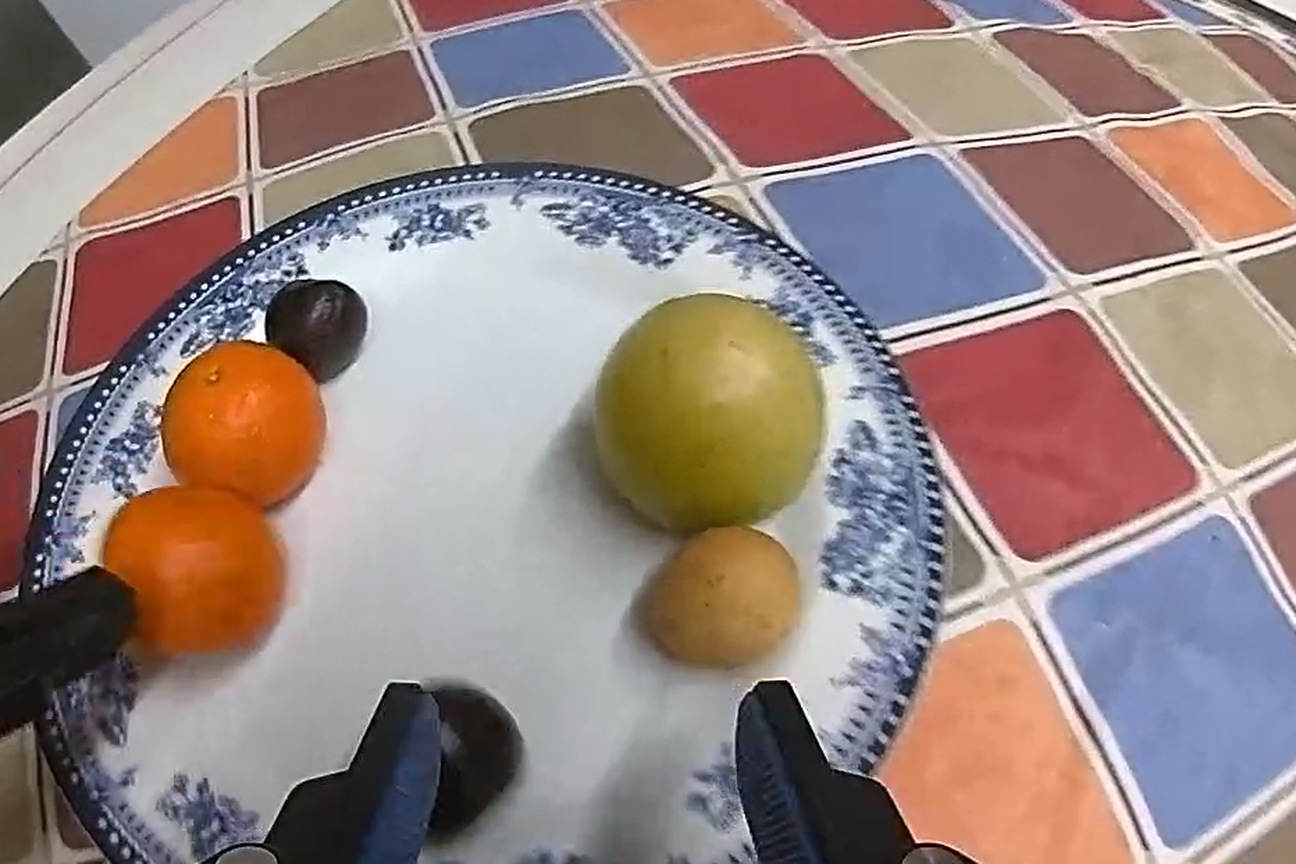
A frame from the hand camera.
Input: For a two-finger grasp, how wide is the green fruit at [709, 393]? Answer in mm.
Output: about 47 millimeters
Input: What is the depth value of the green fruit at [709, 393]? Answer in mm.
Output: about 162 millimeters
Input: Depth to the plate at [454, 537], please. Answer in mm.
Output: about 193 millimeters
